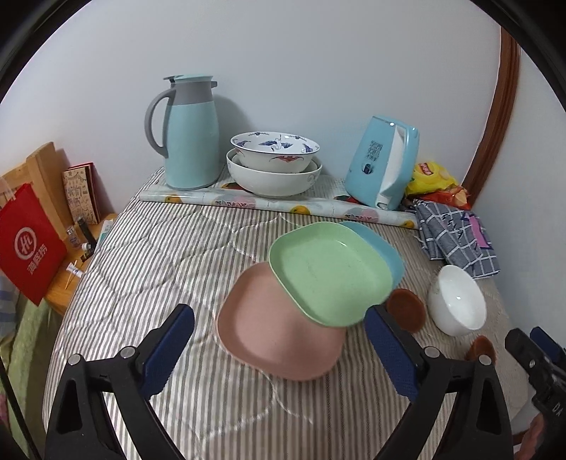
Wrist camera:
> The pink plate @ (279,335) is how far from the green plate @ (328,272)? A rough figure will do.
10 cm.
> The blue plate @ (383,247) — depth? A rough figure will do.
34 cm.
> Could you estimate how far the point at (305,381) is from the camera? A rough figure will do.
21 cm.
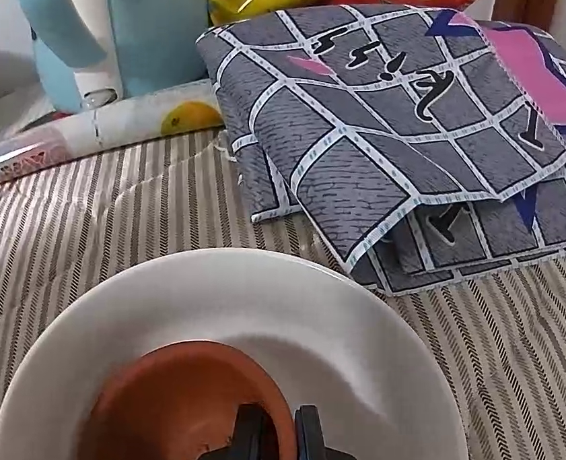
> The folded grey checked cloth @ (437,137) is how far from the point at (406,318)? A rough figure will do.
10 cm.
> The white bowl @ (229,298) — depth? A rough figure will do.
12 cm.
> Could you estimate how far the folded grey checked cloth @ (437,137) is from the camera? A rough figure will do.
20 cm.
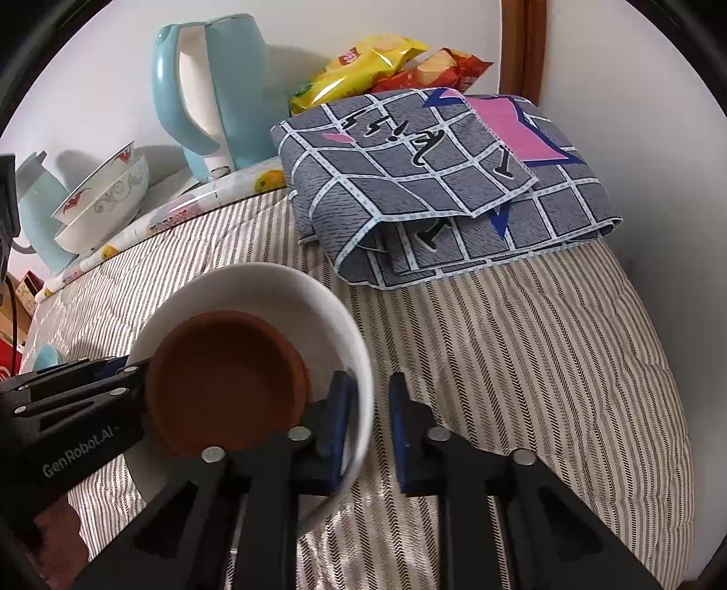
> The white bowl @ (255,285) is how far from the folded grey checked cloth @ (435,181)? A rough figure will do.
14 cm.
> The white bowl @ (255,285) — depth? A rough figure will do.
12 cm.
> Could you estimate how far the folded grey checked cloth @ (435,181) is from the camera? A rough figure will do.
18 cm.
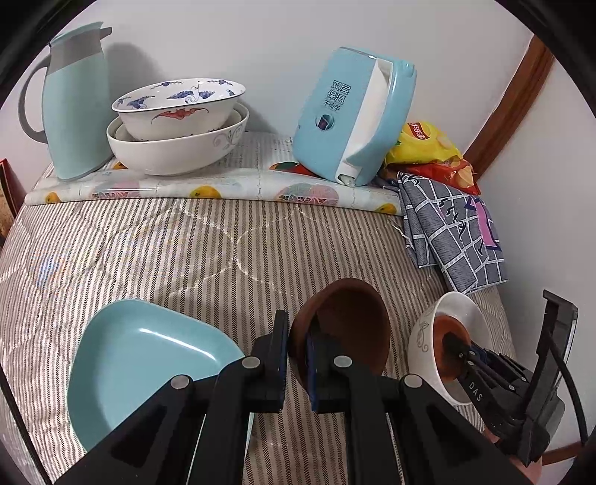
> The light blue plate @ (142,369) is how far from the fruit-print mat @ (224,187)? A rough figure will do.
21 cm.
> The light blue plate @ (142,369) — depth? A rough figure will do.
14 cm.
> Could you estimate how far the brown bowl @ (346,317) is from the camera? A rough figure will do.
14 cm.
